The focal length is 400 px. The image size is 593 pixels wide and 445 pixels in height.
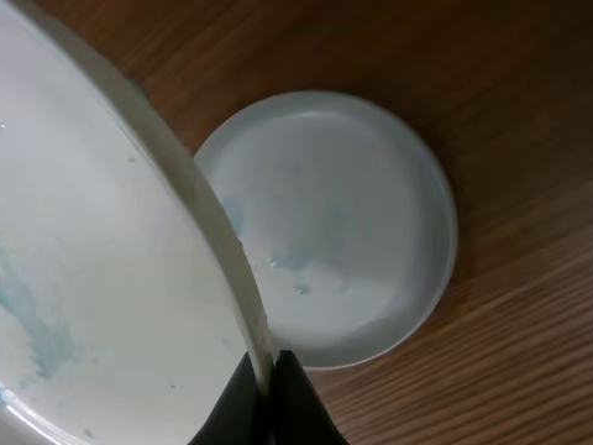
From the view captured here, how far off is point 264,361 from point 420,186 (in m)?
0.211

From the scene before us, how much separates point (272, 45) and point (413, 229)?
0.157 m

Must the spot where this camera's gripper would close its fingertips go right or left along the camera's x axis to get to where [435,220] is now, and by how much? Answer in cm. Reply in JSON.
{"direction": "right", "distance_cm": 9.6}

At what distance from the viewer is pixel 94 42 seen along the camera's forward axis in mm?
295

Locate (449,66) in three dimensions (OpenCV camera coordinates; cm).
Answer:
(9.5, -9.8, 25.7)

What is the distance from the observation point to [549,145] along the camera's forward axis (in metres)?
0.252

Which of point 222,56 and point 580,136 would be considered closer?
point 580,136

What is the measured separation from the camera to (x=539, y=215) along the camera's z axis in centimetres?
25.7

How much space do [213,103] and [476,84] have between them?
0.572ft

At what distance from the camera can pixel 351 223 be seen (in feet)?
0.907

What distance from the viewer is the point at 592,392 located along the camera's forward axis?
263 mm

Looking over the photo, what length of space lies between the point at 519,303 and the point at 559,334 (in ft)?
0.098

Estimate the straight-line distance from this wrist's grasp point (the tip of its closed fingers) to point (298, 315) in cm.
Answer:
19.5

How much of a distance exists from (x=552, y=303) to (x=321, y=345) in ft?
0.492

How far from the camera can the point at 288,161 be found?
0.918ft

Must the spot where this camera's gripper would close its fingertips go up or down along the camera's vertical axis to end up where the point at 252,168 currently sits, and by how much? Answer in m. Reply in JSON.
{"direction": "up", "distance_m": 0.073}

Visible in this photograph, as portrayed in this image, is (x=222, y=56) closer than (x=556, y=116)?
No

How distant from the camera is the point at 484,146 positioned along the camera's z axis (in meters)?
0.258

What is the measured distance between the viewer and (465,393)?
277 mm

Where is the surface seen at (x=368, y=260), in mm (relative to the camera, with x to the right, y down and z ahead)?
(49, 26, 277)

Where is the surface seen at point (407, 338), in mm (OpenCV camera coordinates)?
(73, 77, 273)

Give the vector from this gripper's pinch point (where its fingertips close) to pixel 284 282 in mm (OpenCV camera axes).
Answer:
(-2, 8, 192)

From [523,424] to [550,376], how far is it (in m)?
0.037

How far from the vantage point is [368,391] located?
11.33 inches
